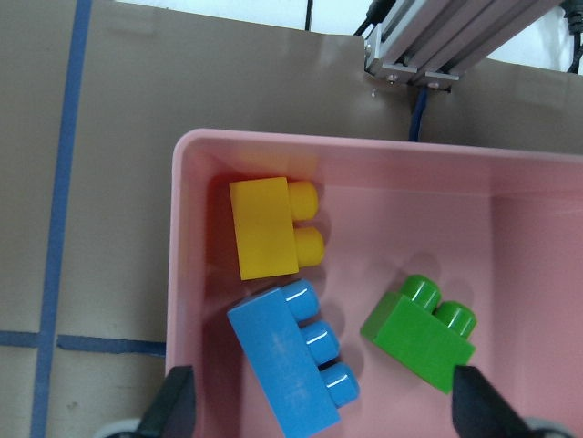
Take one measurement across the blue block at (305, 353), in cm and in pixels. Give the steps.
True span ≈ 5.7 cm
Edges: (257, 377), (336, 339)
Span in pixels = sqrt((336 - 257)^2 + (377 - 339)^2) = 88 px
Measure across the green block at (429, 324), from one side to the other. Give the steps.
True span ≈ 5.5 cm
Edges: (402, 363), (446, 302)
Span in pixels = sqrt((446 - 402)^2 + (363 - 302)^2) = 75 px
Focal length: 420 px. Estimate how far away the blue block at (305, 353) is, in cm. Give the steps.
Depth = focal length * true span / span in pixels = 420 * 5.7 / 88 = 27.2 cm
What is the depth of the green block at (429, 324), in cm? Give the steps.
Depth = focal length * true span / span in pixels = 420 * 5.5 / 75 = 30.8 cm
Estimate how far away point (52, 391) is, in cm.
29.1
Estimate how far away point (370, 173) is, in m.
0.271
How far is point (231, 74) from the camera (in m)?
0.312
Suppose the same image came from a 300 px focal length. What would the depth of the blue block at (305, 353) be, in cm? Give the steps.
Depth = focal length * true span / span in pixels = 300 * 5.7 / 88 = 19.4 cm
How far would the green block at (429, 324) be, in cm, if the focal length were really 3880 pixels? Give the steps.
Depth = focal length * true span / span in pixels = 3880 * 5.5 / 75 = 284.5 cm
